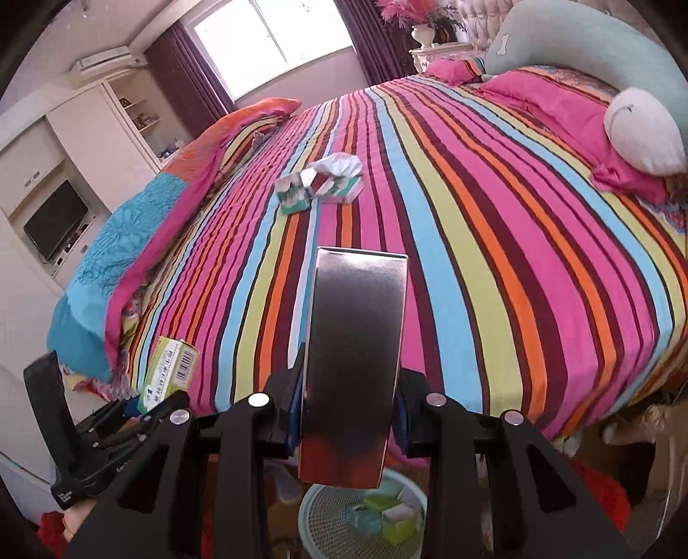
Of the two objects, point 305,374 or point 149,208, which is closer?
point 305,374

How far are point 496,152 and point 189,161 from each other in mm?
908

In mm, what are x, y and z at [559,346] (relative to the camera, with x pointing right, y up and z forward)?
(184, -54, 168)

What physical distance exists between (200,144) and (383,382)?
1.049m

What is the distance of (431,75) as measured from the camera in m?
1.008

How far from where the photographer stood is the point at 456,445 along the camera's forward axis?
0.054m

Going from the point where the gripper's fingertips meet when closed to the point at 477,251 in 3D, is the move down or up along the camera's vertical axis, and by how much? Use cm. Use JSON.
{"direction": "up", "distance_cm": 7.2}

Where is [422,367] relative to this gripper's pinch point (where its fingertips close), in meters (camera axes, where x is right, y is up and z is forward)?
(0.065, -0.037, 0.086)

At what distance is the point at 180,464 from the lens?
0.144 feet

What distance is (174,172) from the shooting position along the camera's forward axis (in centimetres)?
67.3

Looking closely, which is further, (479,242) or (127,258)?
(127,258)

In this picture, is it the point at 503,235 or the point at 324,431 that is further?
the point at 503,235

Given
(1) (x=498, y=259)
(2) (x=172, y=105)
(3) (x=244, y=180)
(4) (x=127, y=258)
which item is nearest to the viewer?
(1) (x=498, y=259)

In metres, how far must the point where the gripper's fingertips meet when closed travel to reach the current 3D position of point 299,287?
0.217

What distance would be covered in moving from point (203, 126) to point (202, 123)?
4.3 centimetres

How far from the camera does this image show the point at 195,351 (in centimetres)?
20.4

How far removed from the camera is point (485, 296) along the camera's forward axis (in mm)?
227

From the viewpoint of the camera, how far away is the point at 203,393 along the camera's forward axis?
297 millimetres

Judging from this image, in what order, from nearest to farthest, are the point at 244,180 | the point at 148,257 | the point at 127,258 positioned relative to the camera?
the point at 127,258, the point at 148,257, the point at 244,180

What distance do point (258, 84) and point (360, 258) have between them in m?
3.283

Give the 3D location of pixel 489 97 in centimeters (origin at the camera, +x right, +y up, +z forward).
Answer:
(41.9, 54.9, 54.8)

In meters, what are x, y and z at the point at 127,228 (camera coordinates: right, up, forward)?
(-0.607, 0.150, 0.524)

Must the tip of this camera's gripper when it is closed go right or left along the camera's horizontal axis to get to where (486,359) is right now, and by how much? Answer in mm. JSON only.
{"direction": "right", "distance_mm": 117}

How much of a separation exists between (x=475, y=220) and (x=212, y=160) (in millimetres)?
906

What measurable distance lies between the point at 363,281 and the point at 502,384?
0.179m

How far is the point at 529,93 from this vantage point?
0.403 meters

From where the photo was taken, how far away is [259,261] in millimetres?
416
